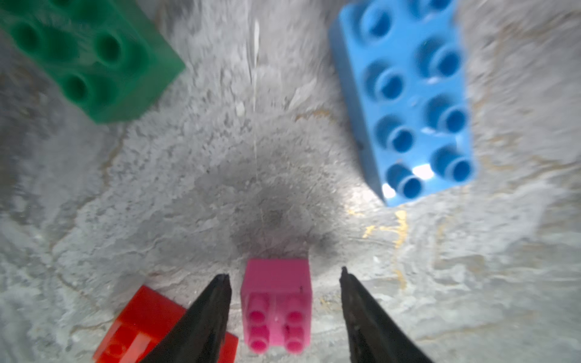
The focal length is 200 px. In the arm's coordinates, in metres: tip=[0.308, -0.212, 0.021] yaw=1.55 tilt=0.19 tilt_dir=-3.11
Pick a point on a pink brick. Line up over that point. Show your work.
Pink brick: at (277, 301)
Where the gripper would land: (286, 286)
Offset right in the image ≈ -0.004 m
Offset up in the image ≈ 0.001 m
Image right, in the arm's axes = (cos(yaw), sin(yaw)) = (cos(1.55), sin(1.55)) = (0.021, 1.000)
Image up, in the arm's axes = (-sin(yaw), cos(yaw)) = (-1.000, 0.021)
Move = offset right × image right + offset up × image up = -0.004 × (0.021, 1.000) + 0.001 × (-1.000, 0.021) = (-0.001, -0.004) m
Target = tip + move = (0.308, -0.212) + (-0.001, -0.004) = (0.307, -0.216) m
Distance to move = √((-0.001)² + (-0.004)²) = 0.004 m
Lined up before the move (within 0.02 m)? 0.004 < 0.02, so yes
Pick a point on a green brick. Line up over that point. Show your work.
Green brick: at (94, 53)
Where the gripper would land: (286, 286)
Offset right in the image ≈ -0.054 m
Offset up in the image ≈ 0.090 m
Image right, in the arm's axes = (cos(yaw), sin(yaw)) = (cos(1.55), sin(1.55)) = (0.021, 1.000)
Image up, in the arm's axes = (-sin(yaw), cos(yaw)) = (-1.000, 0.021)
Move = offset right × image right + offset up × image up = -0.054 × (0.021, 1.000) + 0.090 × (-1.000, 0.021) = (-0.091, -0.052) m
Target = tip + move = (0.308, -0.212) + (-0.091, -0.052) = (0.217, -0.264) m
Distance to move = √((-0.091)² + (-0.052)²) = 0.105 m
Lined up before the move (within 0.02 m)? 0.105 ≥ 0.02, so no
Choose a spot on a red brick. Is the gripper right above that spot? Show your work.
Red brick: at (138, 327)
Where the gripper would land: (286, 286)
Offset right in the image ≈ -0.071 m
Offset up in the image ≈ -0.017 m
Image right, in the arm's axes = (cos(yaw), sin(yaw)) = (cos(1.55), sin(1.55)) = (0.021, 1.000)
Image up, in the arm's axes = (-sin(yaw), cos(yaw)) = (-1.000, 0.021)
Move = offset right × image right + offset up × image up = -0.071 × (0.021, 1.000) + (-0.017) × (-1.000, 0.021) = (0.016, -0.071) m
Target = tip + move = (0.308, -0.212) + (0.016, -0.071) = (0.324, -0.283) m
Distance to move = √(0.016² + (-0.071)²) = 0.073 m
Lined up (within 0.02 m)? 0.073 ≥ 0.02, so no
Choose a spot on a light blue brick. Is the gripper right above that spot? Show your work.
Light blue brick: at (405, 100)
Where the gripper would land: (286, 286)
Offset right in the image ≈ 0.038 m
Offset up in the image ≈ 0.077 m
Image right, in the arm's axes = (cos(yaw), sin(yaw)) = (cos(1.55), sin(1.55)) = (0.021, 1.000)
Image up, in the arm's axes = (-sin(yaw), cos(yaw)) = (-1.000, 0.021)
Move = offset right × image right + offset up × image up = 0.038 × (0.021, 1.000) + 0.077 × (-1.000, 0.021) = (-0.076, 0.040) m
Target = tip + move = (0.308, -0.212) + (-0.076, 0.040) = (0.232, -0.172) m
Distance to move = √((-0.076)² + 0.040²) = 0.086 m
Lined up (within 0.02 m)? 0.086 ≥ 0.02, so no
